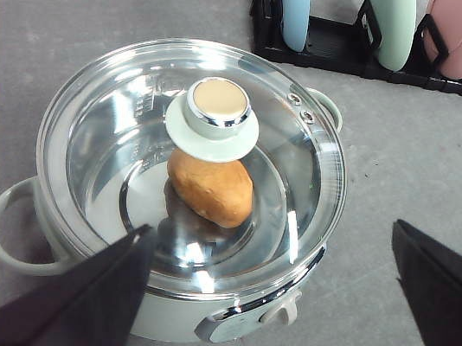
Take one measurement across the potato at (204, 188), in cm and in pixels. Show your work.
Actual size ≈ 7.6 cm
Endpoints: (171, 182), (252, 198)
Size in pixels = sqrt((252 - 171)^2 + (198 - 182)^2) = 83 px
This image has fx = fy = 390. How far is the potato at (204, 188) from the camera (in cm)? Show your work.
Distance = focal length * actual size / size in pixels = 390 * 7.6 / 83 = 35.7 cm
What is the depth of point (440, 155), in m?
0.613
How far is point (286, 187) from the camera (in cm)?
42.9
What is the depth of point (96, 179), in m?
0.367
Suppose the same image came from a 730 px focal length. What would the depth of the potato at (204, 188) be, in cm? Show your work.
Distance = focal length * actual size / size in pixels = 730 * 7.6 / 83 = 66.8 cm
